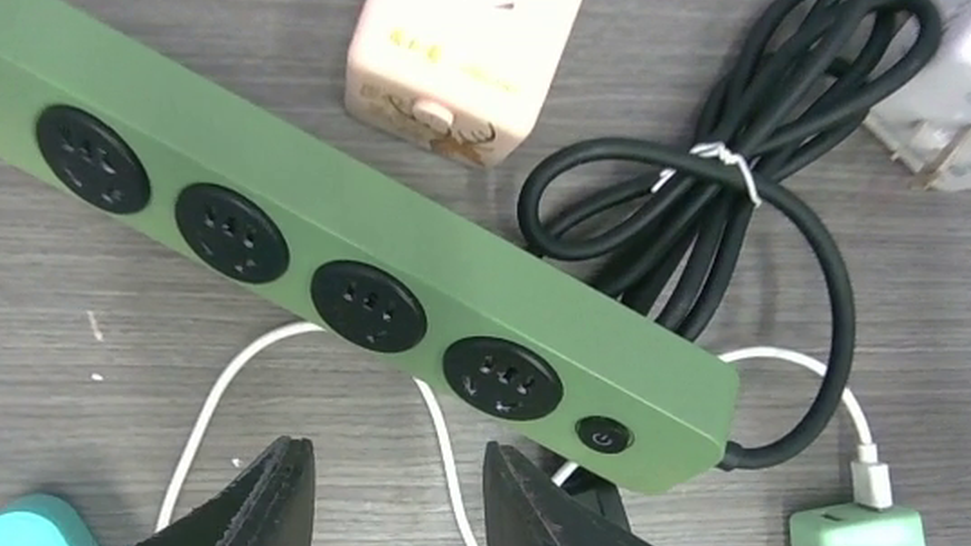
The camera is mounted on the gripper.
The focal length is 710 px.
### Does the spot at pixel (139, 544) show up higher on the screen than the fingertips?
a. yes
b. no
b

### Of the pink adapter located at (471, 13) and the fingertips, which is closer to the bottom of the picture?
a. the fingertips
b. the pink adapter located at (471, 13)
a

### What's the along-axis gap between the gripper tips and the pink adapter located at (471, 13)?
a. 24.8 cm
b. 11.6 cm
b

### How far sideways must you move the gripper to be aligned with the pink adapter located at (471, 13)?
right 2.0 cm

